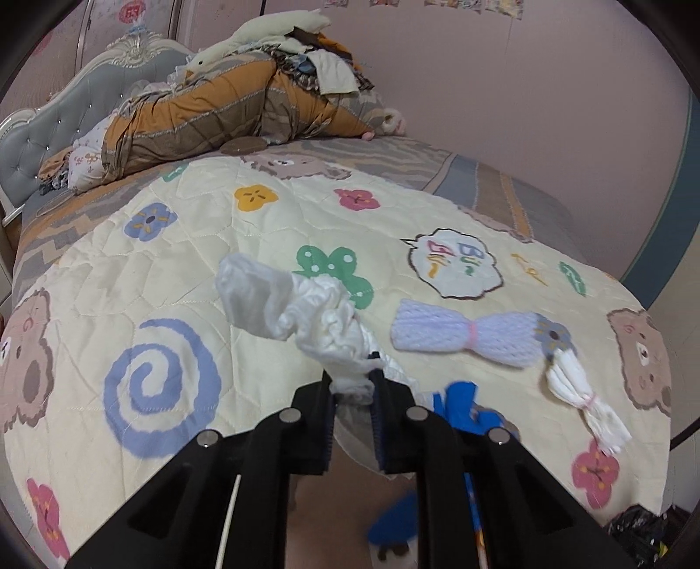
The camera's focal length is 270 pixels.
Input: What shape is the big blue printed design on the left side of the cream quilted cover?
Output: It is a spiral.
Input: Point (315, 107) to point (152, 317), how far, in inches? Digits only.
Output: 39.4
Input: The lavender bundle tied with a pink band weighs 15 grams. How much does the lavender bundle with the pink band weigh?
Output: 15 grams
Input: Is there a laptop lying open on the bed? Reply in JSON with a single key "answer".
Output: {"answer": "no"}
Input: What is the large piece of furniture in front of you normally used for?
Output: It is normally used for sleeping on.
